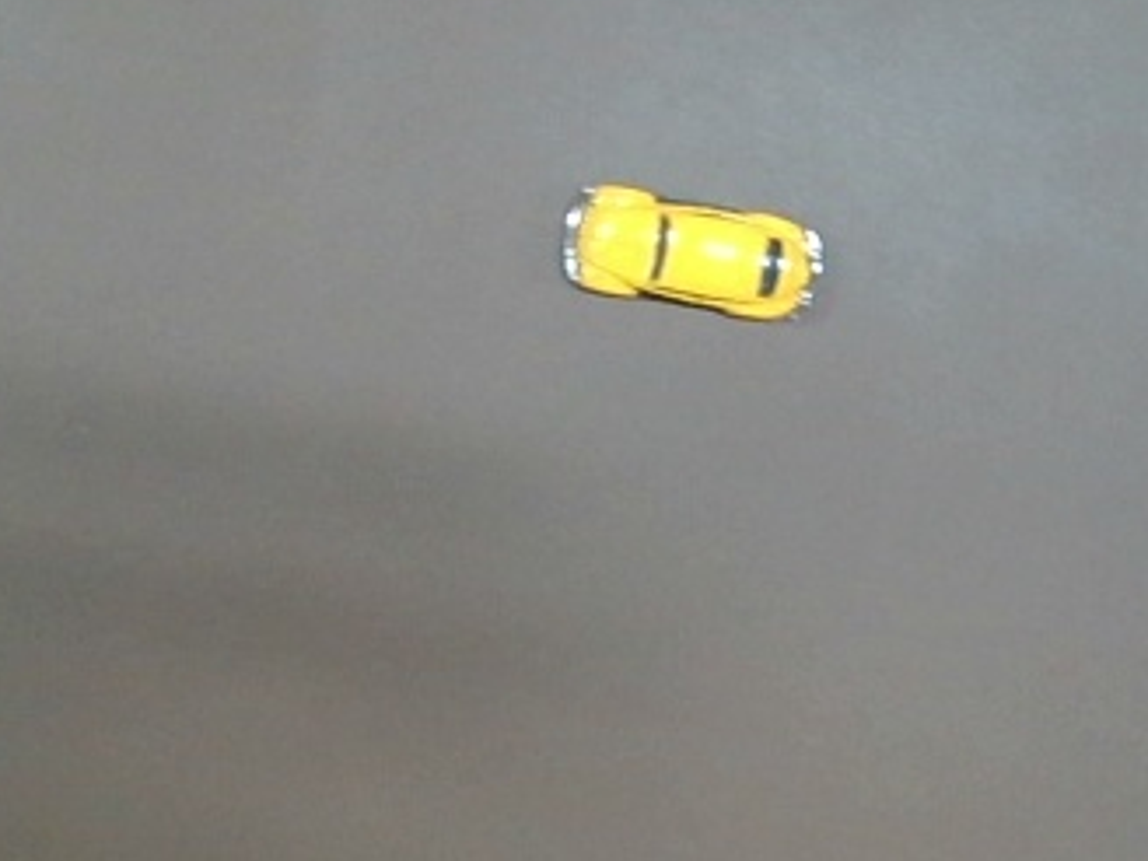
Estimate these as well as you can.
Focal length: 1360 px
| the yellow beetle car seen at x=631, y=243 depth from viewpoint (centimetres) | 60 |
| the yellow beetle car seen at x=631, y=243 est. width (centimetres) | 4 |
| length estimate for the yellow beetle car seen at x=631, y=243 (centimetres) | 12 |
